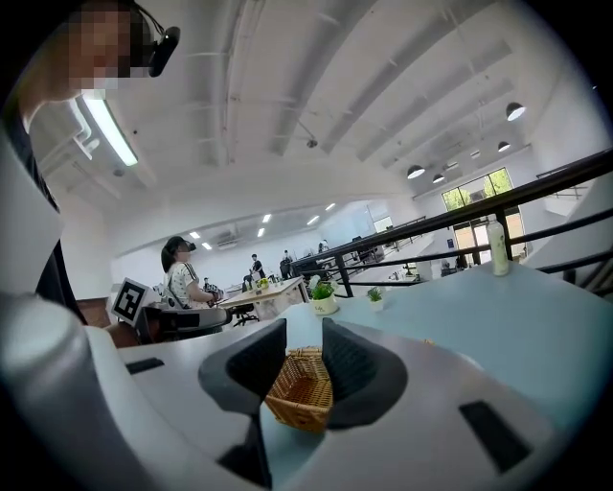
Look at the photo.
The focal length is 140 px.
the spot at pixel column 327, row 238 distance from lens (feet): 19.6
the spot at pixel column 338, row 199 distance from lens (feet): 12.0
the spot at pixel column 294, row 207 depth estimate (feet): 10.2
the spot at pixel column 238, row 120 to the spot at pixel column 176, row 195 straight line (feet): 5.8
further back: the spot at pixel column 238, row 120 or the spot at pixel column 267, row 249: spot at pixel column 267, row 249
